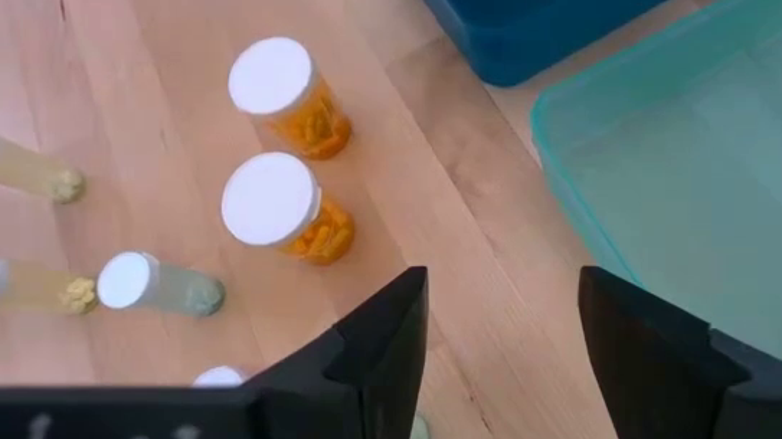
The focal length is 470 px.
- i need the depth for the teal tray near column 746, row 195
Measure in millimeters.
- Roughly 241 mm
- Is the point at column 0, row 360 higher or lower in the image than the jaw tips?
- Lower
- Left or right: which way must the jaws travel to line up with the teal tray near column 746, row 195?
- Right
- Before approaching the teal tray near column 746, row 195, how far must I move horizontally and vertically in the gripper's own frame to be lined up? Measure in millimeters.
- Right by 140 mm, down by 22 mm
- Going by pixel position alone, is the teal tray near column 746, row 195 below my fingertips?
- No
